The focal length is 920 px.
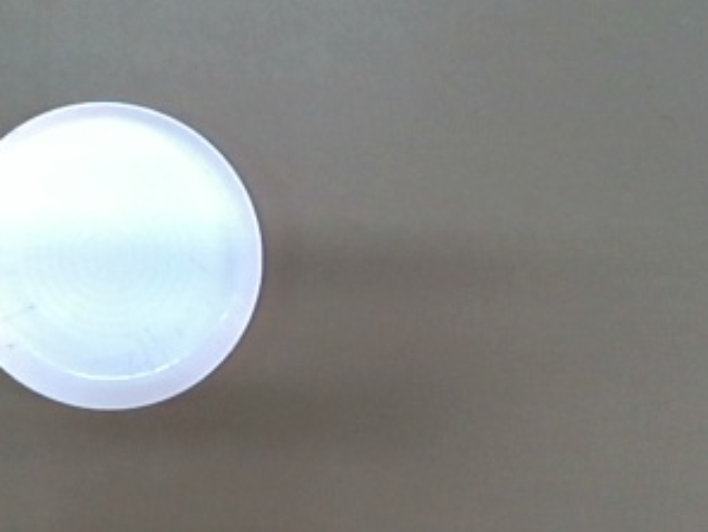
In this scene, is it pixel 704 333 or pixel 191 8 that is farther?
pixel 704 333

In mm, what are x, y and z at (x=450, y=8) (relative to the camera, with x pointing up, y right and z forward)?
(149, 54, 555)

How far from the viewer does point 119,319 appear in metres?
0.553

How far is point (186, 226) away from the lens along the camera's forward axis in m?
0.551

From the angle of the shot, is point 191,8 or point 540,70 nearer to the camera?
point 191,8

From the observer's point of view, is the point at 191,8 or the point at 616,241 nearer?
the point at 191,8

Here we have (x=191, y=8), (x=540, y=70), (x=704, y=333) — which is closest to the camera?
(x=191, y=8)

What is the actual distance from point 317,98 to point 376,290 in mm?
123

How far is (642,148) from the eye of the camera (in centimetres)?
58.8

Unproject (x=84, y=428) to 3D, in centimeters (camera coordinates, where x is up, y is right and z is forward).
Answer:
(-10.4, -17.1, 56.4)

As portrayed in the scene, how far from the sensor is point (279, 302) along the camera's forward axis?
1.870 feet

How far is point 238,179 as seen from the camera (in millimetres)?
551

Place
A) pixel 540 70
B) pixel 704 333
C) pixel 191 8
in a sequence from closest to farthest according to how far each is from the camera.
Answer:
pixel 191 8, pixel 540 70, pixel 704 333

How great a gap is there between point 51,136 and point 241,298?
0.485 ft

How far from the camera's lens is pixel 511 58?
0.566 metres

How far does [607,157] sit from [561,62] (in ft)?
0.210

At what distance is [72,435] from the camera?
1.850 feet

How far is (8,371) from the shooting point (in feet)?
1.755

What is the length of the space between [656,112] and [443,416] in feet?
0.735

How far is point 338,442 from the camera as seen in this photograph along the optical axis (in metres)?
0.591

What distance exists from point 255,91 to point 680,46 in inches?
9.90

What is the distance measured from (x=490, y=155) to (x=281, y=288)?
0.487 feet

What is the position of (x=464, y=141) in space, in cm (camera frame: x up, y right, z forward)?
(7.4, 6.4, 57.0)
